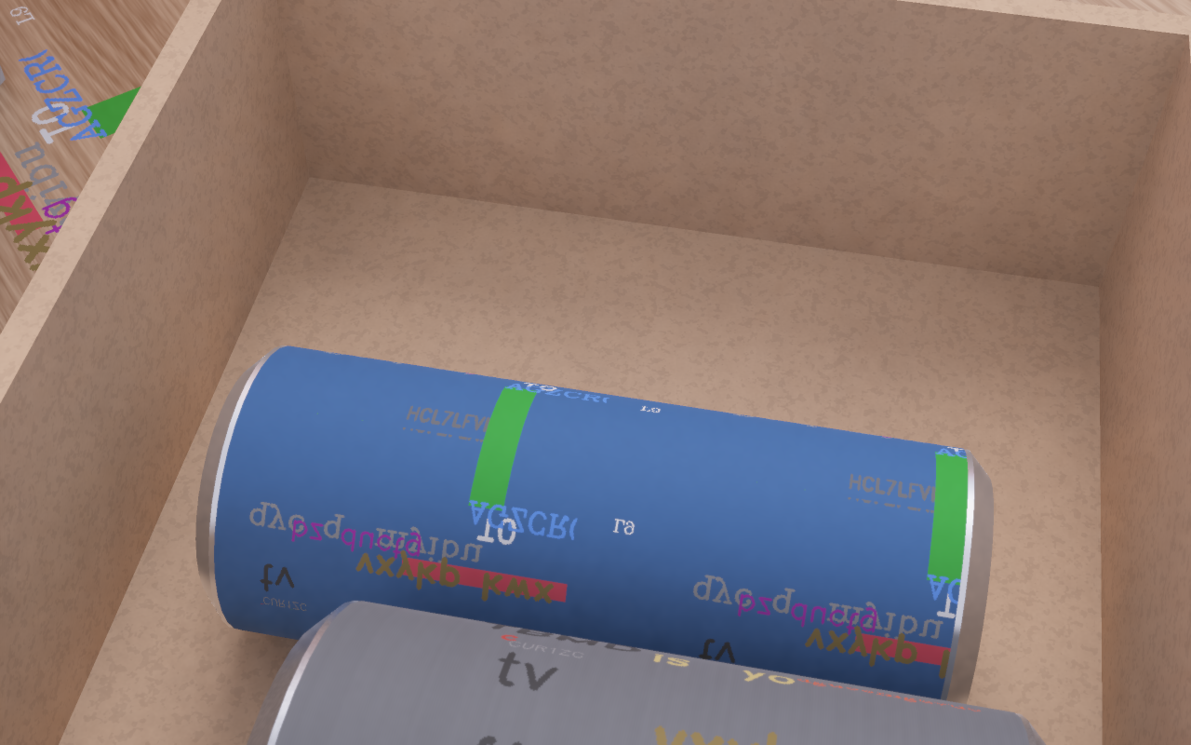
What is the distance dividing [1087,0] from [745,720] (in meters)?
0.29

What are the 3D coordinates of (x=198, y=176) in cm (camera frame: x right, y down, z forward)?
(-7.9, -3.9, 32.1)

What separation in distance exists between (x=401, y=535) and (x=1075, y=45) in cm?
16.5

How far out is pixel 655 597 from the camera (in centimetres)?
26.5

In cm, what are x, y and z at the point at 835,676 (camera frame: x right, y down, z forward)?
(3.9, 5.0, 26.4)

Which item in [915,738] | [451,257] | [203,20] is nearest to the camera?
[915,738]

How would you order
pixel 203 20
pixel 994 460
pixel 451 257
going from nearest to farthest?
pixel 203 20
pixel 994 460
pixel 451 257

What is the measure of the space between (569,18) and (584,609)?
0.441ft

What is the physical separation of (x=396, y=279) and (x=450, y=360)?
2.8cm

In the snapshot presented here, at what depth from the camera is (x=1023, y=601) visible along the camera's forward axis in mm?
315

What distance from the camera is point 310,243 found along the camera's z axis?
1.235 ft

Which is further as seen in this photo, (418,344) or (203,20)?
(418,344)

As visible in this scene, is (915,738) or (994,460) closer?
(915,738)

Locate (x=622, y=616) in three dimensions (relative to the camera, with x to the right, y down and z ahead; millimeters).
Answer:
(4, 40, 266)

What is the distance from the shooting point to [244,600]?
28.0 cm

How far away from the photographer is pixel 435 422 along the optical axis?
0.28m

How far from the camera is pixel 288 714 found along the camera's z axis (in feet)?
0.71

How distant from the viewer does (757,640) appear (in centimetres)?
26.4

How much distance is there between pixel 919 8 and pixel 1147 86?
4.9 centimetres

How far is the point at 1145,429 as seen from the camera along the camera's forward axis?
299 mm

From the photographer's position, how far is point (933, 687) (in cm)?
26.1

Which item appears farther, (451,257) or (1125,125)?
(451,257)

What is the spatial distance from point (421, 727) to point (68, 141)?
0.24 m
